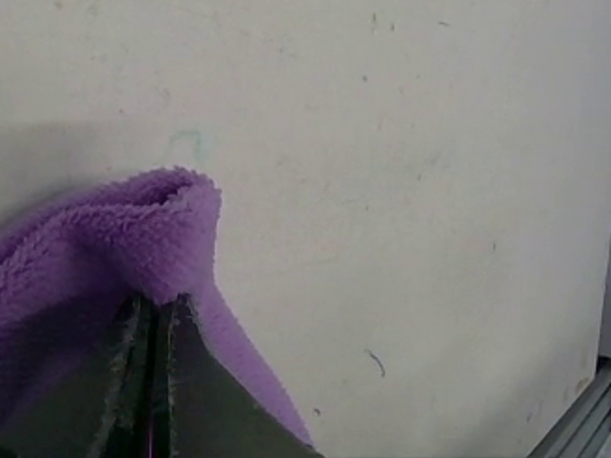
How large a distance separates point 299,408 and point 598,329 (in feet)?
1.645

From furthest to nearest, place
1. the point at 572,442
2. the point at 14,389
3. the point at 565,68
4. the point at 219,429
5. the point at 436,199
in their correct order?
1. the point at 572,442
2. the point at 565,68
3. the point at 436,199
4. the point at 14,389
5. the point at 219,429

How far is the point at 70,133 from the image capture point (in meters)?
0.156

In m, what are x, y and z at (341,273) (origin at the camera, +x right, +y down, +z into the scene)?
(0.012, 0.016, 0.272)

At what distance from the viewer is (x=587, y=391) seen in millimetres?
686

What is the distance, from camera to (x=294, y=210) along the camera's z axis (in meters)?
0.239

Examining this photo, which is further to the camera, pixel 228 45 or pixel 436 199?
pixel 436 199

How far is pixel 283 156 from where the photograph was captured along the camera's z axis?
22.9 centimetres

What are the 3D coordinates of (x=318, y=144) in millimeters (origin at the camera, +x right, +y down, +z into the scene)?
(4, -28, 246)

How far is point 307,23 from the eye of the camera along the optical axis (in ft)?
0.753

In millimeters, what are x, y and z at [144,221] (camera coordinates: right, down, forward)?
(-31, -1, 138)

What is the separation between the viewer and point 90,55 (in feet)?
0.517

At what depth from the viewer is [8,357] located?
0.436 feet

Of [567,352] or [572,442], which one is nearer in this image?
[567,352]

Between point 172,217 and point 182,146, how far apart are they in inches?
2.08

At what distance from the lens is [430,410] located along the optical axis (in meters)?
0.369

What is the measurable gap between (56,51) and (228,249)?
83mm

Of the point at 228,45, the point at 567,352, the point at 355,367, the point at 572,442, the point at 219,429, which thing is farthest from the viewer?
the point at 572,442

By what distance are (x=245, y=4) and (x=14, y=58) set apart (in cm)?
8.0

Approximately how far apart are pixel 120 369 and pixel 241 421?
2.4 centimetres

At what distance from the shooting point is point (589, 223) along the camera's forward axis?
1.964 feet

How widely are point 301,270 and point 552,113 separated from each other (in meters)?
0.285

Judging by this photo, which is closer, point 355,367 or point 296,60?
point 296,60
